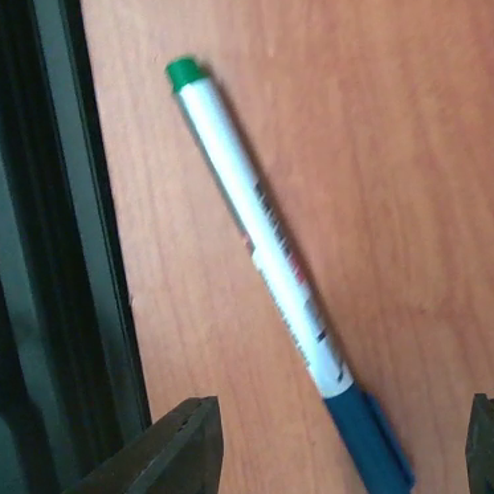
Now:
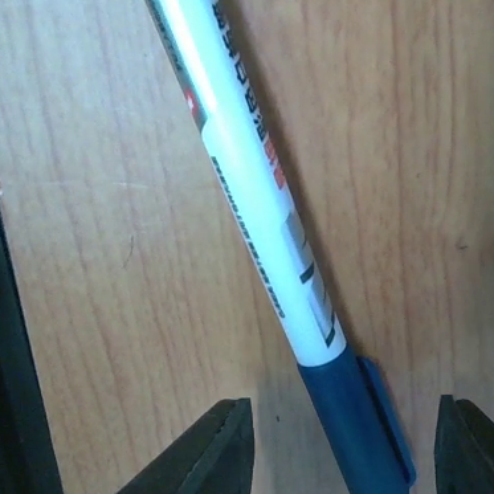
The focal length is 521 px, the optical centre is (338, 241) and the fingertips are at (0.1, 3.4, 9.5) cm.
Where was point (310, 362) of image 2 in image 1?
[329, 394]
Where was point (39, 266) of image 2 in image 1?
[155, 347]
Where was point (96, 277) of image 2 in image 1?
[190, 351]
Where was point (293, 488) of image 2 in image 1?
out of view
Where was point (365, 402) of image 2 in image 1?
[370, 422]
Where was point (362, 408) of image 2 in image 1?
[368, 427]
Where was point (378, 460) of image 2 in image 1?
[385, 468]
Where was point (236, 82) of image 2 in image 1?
[270, 226]
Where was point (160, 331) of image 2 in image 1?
[231, 385]
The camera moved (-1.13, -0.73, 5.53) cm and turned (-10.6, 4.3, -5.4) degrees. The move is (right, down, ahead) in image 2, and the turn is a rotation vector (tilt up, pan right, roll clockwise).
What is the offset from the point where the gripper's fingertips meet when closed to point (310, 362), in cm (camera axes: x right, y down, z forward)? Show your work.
Same point in image 1: (329, 394)
Lens distortion: small
With the camera's turn undone = (329, 394) rotated by (10.6, -4.3, 5.4) degrees = (281, 291)
Shift in y = 291 − 362 = -71 px
Pixels from centre = 291 − 241 = 50 px
Depth = (focal length × move down − pixels from centre × move ahead) ÷ shift = (521 × (-0.73) − 50 × 5.53) ÷ (-71) = (-380.33 − 276.5) ÷ (-71) = -656.83 ÷ (-71) = 9.3 cm
Right of the camera = (x − centre x) × depth ÷ focal length = (310 − 338) × 9.3 ÷ 521 = -0.5 cm
Down from the camera = (y − centre y) × depth ÷ focal length = (362 − 241) × 9.3 ÷ 521 = 2.2 cm
From the fingertips = (right, down, depth) − fingertips = (-0.5, 2.2, 9.3) − (0.1, 3.4, 9.5) = (-0.6, -1.2, -0.2) cm
Between the fingers? maybe
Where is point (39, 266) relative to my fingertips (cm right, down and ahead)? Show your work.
Same point in image 1: (155, 347)
Lens distortion: small
With the camera's turn undone = (155, 347) rotated by (10.6, -4.3, 5.4) degrees = (109, 231)
Shift in x = 109 − 39 = 70 px
Pixels from centre = 109 − 338 = -229 px
Depth = (focal length × move right − pixels from centre × move ahead) ÷ shift = (521 × (-1.13) − (-229) × 5.53) ÷ 70 = (-588.73 − (-1266.37)) ÷ 70 = 677.64 ÷ 70 = 9.7 cm
Right of the camera = (x − centre x) × depth ÷ focal length = (39 − 338) × 9.7 ÷ 521 = -5.6 cm
Down from the camera = (y − centre y) × depth ÷ focal length = (266 − 241) × 9.7 ÷ 521 = 0.5 cm
From the fingertips = (right, down, depth) − fingertips = (-5.6, 0.5, 9.7) − (0.1, 3.4, 9.5) = (-5.7, -2.9, 0.2) cm
Between the fingers? no
